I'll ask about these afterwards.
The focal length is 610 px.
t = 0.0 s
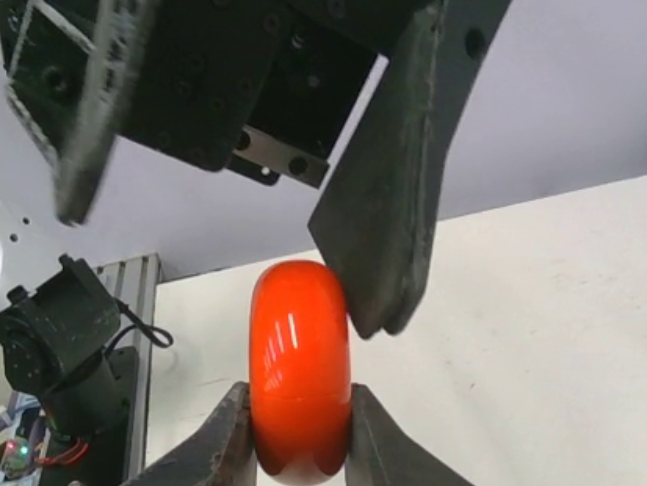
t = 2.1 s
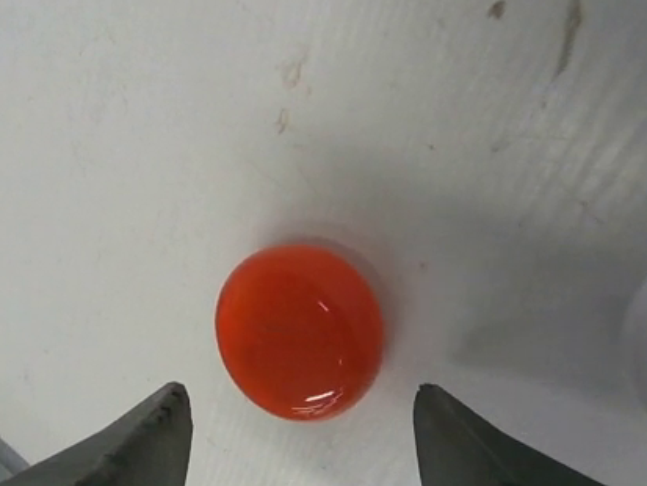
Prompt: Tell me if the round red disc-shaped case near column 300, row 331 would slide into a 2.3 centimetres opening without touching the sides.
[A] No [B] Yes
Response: A

